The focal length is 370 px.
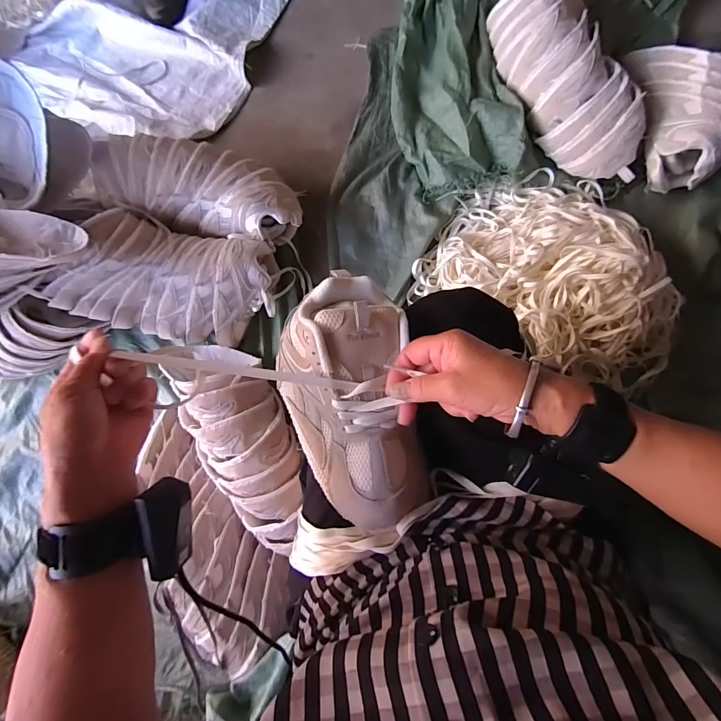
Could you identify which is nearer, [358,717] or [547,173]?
[358,717]

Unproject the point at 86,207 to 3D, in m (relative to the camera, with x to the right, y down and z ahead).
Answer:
(-0.594, -0.335, 0.817)

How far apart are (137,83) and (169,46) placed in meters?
0.123

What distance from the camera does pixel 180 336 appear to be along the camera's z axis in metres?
0.824

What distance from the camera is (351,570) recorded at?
372mm

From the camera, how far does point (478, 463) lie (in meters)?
0.373

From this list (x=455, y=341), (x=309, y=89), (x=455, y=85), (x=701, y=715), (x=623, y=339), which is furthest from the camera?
(x=309, y=89)

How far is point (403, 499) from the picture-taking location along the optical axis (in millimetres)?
354

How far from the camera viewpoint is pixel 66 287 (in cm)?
71.2

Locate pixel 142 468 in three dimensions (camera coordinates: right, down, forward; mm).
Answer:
(-403, 198, 717)

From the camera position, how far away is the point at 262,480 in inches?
25.26

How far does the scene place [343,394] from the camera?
343 mm

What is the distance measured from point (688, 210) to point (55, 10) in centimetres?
159.3

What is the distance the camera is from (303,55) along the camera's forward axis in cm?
89.3

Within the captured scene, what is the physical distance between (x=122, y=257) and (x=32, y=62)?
2.642ft

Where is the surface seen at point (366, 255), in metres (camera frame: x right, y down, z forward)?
(0.015, -0.232, 0.814)

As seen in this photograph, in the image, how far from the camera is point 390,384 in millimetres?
334

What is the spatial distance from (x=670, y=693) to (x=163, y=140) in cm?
94.4

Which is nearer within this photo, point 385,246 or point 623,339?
point 623,339

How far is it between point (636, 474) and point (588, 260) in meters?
0.464

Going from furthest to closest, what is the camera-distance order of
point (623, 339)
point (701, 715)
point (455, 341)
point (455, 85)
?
point (455, 85) → point (623, 339) → point (455, 341) → point (701, 715)

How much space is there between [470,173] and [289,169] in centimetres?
42.2

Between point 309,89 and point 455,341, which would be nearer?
point 455,341
